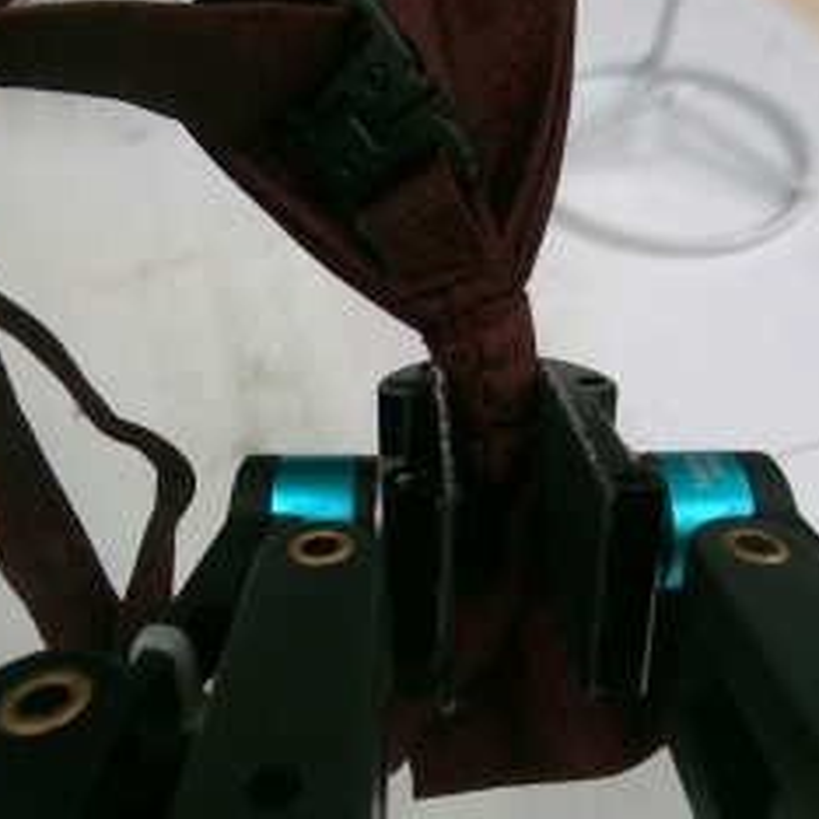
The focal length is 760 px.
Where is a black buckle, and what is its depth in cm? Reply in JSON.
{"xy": [379, 113], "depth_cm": 9.6}
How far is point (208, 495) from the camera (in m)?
0.236
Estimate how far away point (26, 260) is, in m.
0.300
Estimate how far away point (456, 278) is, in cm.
10.1
